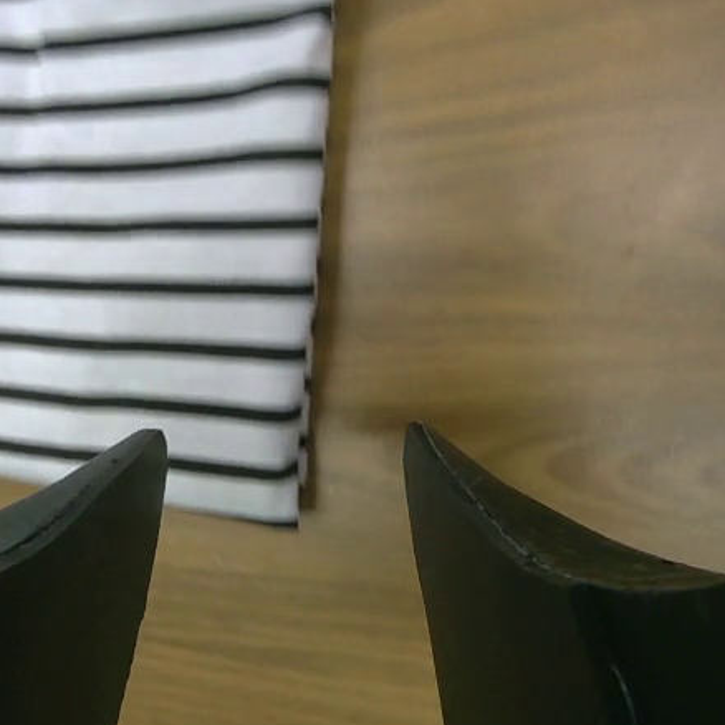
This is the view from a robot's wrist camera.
Looking at the image, are the gripper's fingertips to the left or to the right of the black strip @ (28,394)? right
Would reaching the cloth @ (50,158) require the gripper fingertips to move farther than 0.1 metres in a straight line? Return a boolean. true
Is the gripper's fingertip position past the black strip @ (28,394) after moving 0.08 metres forward? Return a boolean. true
Vertical direction only, in the image: which way is the cloth @ (50,158) from the black strip @ (28,394), up or down? up
